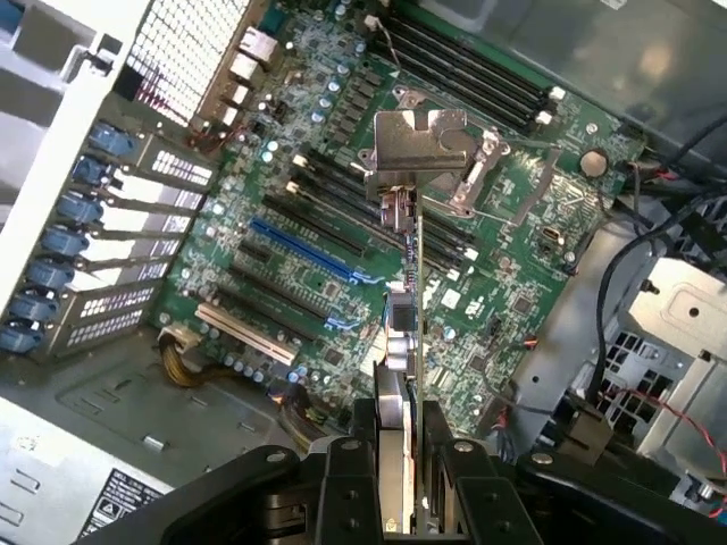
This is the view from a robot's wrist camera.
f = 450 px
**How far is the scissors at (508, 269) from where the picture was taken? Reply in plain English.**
I can't spot any scissors.

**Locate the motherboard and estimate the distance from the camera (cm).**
(523, 192), 34.7 centimetres

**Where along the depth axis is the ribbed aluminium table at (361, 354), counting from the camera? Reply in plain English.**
The camera can't see the ribbed aluminium table from here.

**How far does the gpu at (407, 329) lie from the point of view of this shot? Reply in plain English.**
Around 14.3 centimetres.

